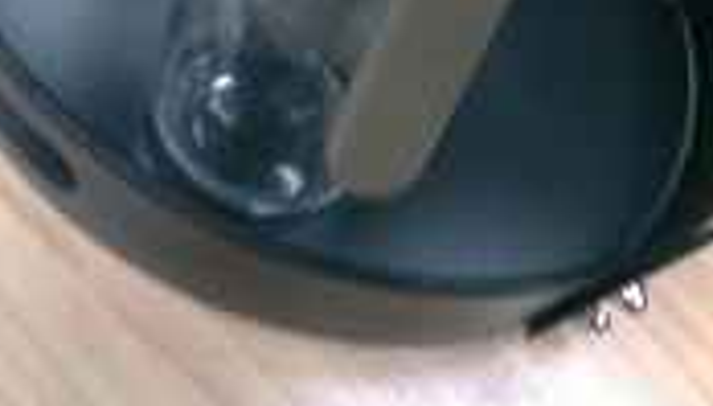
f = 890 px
Prompt: How far into the scene is the point at (649, 153), counting from the camera?
Response: 27.2 cm

Prompt: What's the z-distance of the point at (391, 166) from the camera?
Response: 15.1 cm

Prompt: Who is nearer to the camera, the point at (198, 227) or the point at (120, 149)?
Response: The point at (198, 227)

Prompt: Relative to the camera, is the point at (243, 129) farther off than the point at (428, 387)?
Response: No

Prompt: How distant is the point at (428, 387) from the point at (120, 149)?
Response: 9.4 cm

Prompt: How far does the point at (526, 198) lie from the point of view of this shot?
Response: 25.0 cm

